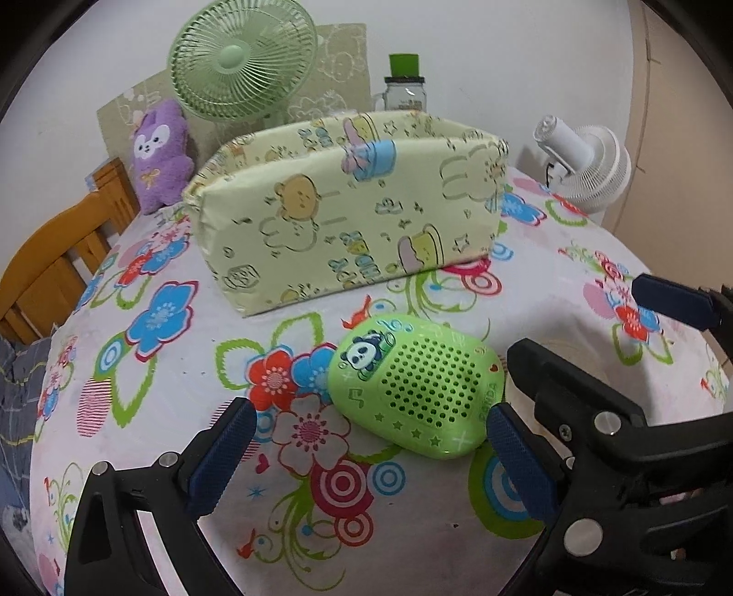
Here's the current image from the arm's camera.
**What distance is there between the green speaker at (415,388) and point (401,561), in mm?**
84

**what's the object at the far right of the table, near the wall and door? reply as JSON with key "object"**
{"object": "small white fan"}

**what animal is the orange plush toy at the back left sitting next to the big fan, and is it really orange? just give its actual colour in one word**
Purple

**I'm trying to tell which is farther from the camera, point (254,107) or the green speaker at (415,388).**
point (254,107)

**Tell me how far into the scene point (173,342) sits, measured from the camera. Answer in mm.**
177

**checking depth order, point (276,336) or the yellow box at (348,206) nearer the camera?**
yellow box at (348,206)

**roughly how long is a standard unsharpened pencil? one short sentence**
A standard unsharpened pencil is about 19 cm long.

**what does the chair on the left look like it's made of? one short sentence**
It looks like it's made of wood.

